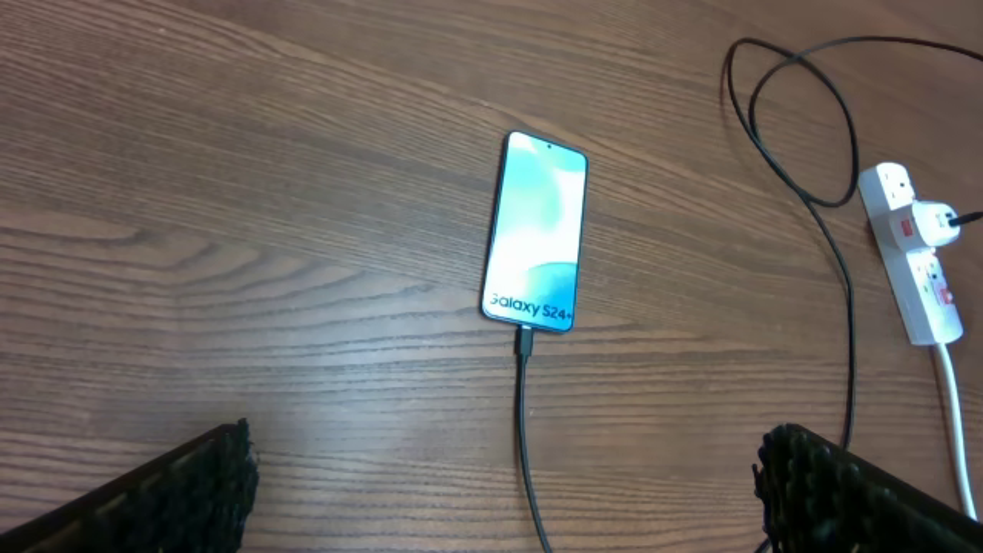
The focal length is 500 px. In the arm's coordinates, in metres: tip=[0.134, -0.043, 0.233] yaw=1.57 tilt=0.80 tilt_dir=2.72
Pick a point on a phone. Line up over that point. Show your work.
Phone: pixel (533, 251)
Spot straight below the gripper: (340, 421)
Offset right in the image ~ 0.133 m
Offset up in the image ~ 0.127 m
Image right, in the arm's axes = (cos(yaw), sin(yaw)) = (cos(1.57), sin(1.57)) = (0.001, 1.000)
Image up, in the arm's axes = (-sin(yaw), cos(yaw)) = (-1.000, 0.001)
Move = offset right * image right + offset up * image up = 0.133 * (0.001, 1.000) + 0.127 * (-1.000, 0.001) = (-0.127, 0.133) m
New position = tip + move = (0.134, -0.043) + (-0.127, 0.133) = (0.007, 0.090) m
Length of the move = sqrt((-0.127)**2 + 0.133**2) = 0.184 m
Already lined up (within 0.02 m)? 0.184 >= 0.02, so no
